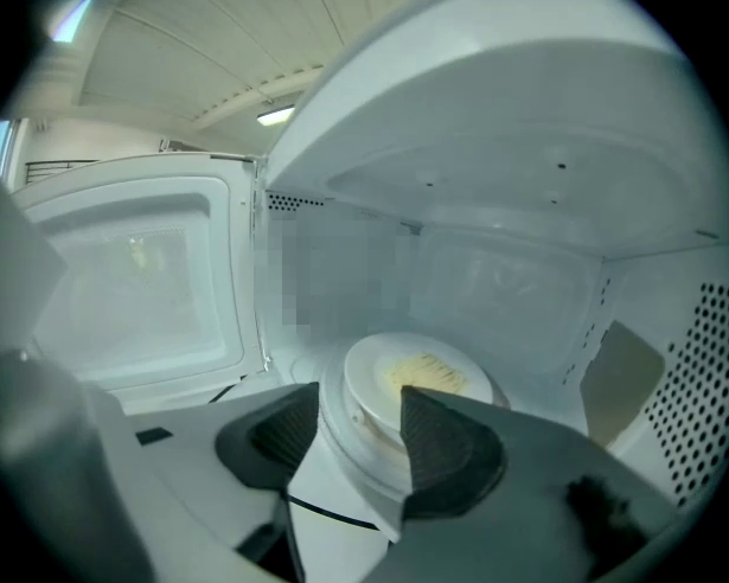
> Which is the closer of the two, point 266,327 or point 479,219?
point 266,327
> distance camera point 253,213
14.4 centimetres
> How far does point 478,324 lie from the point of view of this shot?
26.2 centimetres
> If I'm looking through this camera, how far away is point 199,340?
14.6 centimetres
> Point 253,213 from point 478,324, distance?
33.7 centimetres
